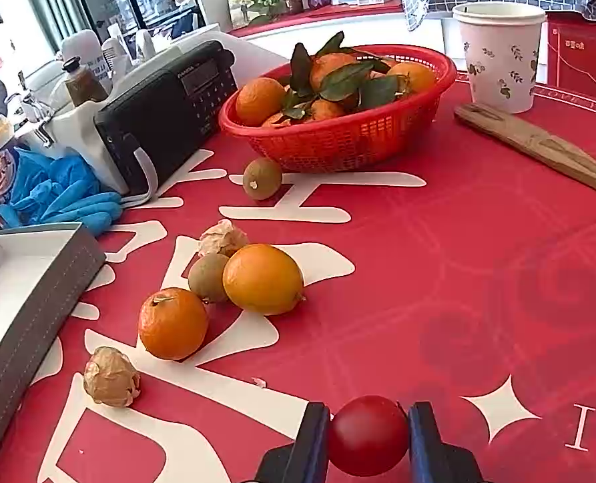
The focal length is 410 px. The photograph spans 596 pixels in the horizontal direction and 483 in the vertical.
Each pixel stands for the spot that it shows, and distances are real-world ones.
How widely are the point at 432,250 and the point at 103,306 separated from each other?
0.206m

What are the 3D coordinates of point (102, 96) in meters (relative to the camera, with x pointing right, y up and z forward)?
(-0.177, 0.134, 0.324)

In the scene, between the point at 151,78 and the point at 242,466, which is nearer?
the point at 242,466

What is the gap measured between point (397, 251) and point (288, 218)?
3.00 inches

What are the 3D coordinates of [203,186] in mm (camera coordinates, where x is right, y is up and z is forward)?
(-76, 44, 320)

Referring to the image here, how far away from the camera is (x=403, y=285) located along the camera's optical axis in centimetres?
18.4

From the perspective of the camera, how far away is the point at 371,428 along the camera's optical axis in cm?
10.1

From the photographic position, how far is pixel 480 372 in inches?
5.49

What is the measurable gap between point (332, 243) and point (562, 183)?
0.464ft

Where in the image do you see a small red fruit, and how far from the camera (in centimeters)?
(368,434), 10.0 centimeters

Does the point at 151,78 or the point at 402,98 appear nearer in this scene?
the point at 402,98

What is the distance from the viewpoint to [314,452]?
3.52 inches

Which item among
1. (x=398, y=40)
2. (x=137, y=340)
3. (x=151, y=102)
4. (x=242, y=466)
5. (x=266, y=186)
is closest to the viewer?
(x=242, y=466)

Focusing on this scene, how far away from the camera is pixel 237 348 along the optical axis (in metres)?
0.187

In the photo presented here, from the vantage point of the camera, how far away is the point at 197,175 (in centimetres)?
34.0

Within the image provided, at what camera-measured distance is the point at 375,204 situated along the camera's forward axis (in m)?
0.237

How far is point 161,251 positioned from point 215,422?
143mm

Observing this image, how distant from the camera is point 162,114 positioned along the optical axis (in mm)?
334
